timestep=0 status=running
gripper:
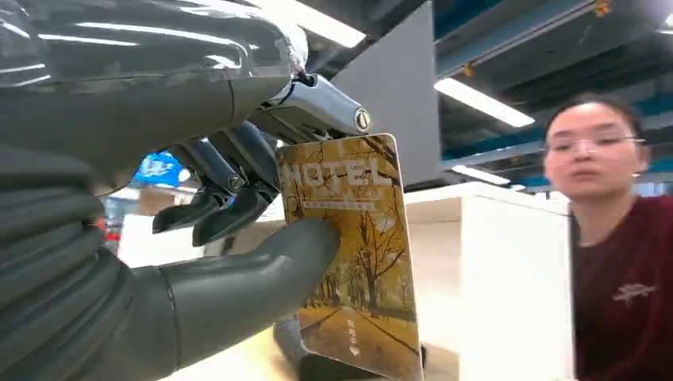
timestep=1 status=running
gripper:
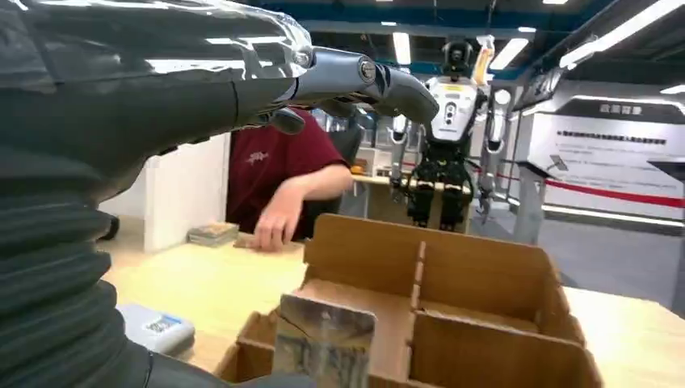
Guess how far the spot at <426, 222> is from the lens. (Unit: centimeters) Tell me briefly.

250.2 centimetres from the camera.

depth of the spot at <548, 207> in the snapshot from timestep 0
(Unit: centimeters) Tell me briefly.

47.2 centimetres from the camera.

